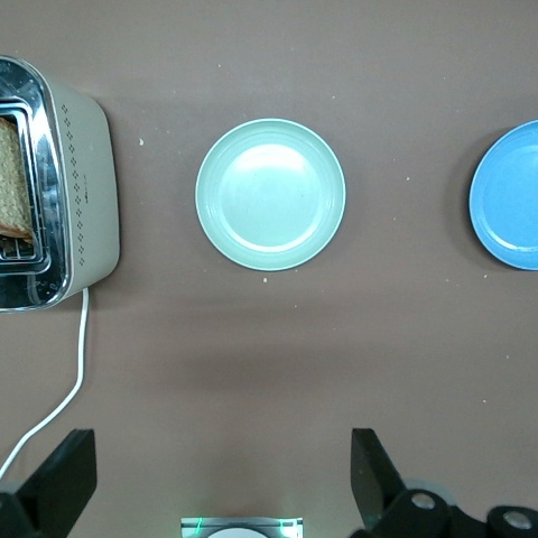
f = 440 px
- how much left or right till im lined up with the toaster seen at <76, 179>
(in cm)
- Left: 17.7 cm
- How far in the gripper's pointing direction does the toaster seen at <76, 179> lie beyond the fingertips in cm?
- Approximately 30.7 cm
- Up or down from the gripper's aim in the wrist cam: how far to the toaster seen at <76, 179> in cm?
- Up: 13.5 cm
